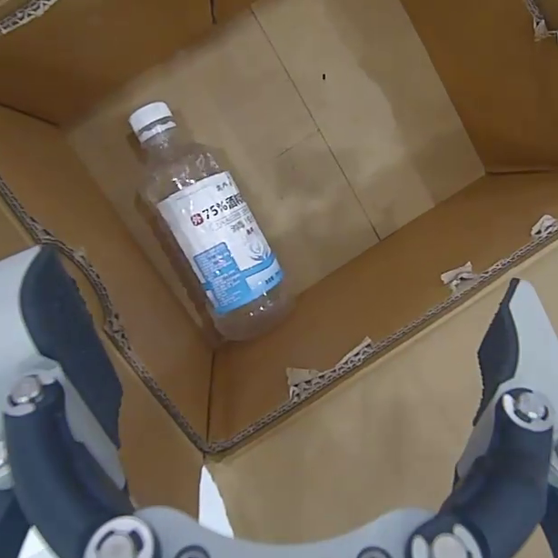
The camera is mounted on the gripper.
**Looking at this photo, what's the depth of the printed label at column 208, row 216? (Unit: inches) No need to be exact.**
12 inches

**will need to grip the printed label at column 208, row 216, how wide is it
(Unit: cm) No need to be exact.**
6 centimeters

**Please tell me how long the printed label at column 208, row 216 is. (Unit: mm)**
90 millimeters

